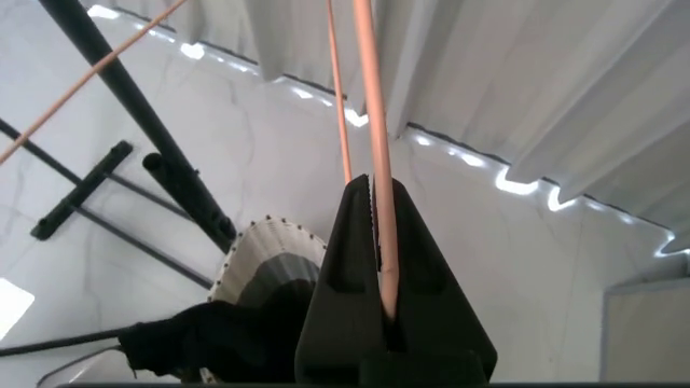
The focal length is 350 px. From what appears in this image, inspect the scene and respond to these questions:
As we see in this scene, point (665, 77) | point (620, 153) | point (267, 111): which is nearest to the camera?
point (665, 77)

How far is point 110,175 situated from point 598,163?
161.4 cm

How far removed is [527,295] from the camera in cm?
112.5

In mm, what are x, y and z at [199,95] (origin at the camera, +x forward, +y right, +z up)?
(1387, -564, 396)

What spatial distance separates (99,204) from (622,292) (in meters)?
1.722

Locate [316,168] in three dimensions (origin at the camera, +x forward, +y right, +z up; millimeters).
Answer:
(1272, -92, 95)

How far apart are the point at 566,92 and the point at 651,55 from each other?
192 millimetres

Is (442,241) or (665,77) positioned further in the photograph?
(442,241)

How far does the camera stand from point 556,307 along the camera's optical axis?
1115 millimetres

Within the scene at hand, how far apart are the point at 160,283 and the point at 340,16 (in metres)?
1.002

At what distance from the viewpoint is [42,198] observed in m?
1.168

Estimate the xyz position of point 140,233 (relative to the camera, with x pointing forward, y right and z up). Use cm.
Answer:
(113.4, -65.6, -12.5)

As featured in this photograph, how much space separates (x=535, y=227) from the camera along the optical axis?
1.222m

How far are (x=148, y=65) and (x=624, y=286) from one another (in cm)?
195.1

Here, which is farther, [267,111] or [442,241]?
[267,111]

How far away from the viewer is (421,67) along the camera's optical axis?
1.013 m

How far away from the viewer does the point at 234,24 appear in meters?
1.353

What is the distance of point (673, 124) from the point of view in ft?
2.849

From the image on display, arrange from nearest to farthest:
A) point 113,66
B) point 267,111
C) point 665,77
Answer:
point 113,66 → point 665,77 → point 267,111

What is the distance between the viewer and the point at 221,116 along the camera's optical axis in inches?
53.14

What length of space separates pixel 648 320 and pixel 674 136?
514mm

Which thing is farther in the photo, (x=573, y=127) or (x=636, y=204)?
(x=636, y=204)

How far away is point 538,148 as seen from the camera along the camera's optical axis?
1.138 metres
